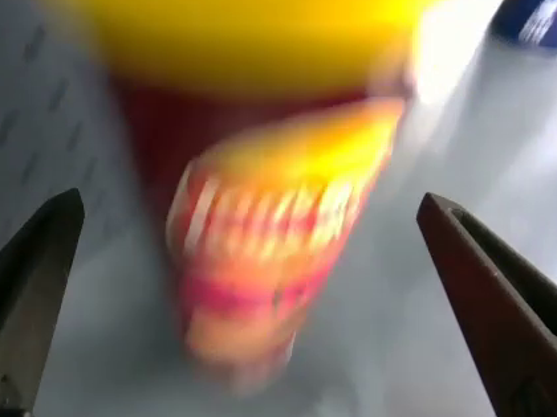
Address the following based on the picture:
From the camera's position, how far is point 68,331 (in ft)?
0.752

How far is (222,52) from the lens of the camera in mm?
69

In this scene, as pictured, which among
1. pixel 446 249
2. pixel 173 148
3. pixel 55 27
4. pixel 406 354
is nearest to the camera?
pixel 173 148

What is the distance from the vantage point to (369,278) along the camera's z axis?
26.4cm

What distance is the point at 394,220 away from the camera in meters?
0.289

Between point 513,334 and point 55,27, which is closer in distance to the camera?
point 513,334

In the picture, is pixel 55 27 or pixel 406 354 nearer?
pixel 55 27

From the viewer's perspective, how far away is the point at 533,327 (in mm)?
88

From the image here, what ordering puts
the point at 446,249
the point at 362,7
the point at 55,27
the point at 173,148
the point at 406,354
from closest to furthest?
the point at 362,7 → the point at 173,148 → the point at 446,249 → the point at 55,27 → the point at 406,354

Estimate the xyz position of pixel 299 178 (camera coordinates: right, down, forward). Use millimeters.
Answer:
(4, -6, 95)

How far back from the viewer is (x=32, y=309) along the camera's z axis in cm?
8.6

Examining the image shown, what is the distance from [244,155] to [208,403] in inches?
6.80

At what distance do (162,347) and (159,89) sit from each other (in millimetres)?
186

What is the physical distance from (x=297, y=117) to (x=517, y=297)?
5.8 cm

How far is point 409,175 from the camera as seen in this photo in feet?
1.024

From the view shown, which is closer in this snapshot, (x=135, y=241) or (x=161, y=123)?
(x=161, y=123)

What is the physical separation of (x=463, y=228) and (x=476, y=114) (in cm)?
26.7

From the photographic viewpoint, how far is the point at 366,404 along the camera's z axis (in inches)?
8.79

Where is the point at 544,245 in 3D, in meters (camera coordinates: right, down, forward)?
(0.161, 0.023, 0.286)

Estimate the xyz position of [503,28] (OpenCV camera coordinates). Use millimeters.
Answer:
(183, -148, 390)

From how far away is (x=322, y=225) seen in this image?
112 mm

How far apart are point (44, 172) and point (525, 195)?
0.979 feet

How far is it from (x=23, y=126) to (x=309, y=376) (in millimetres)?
191
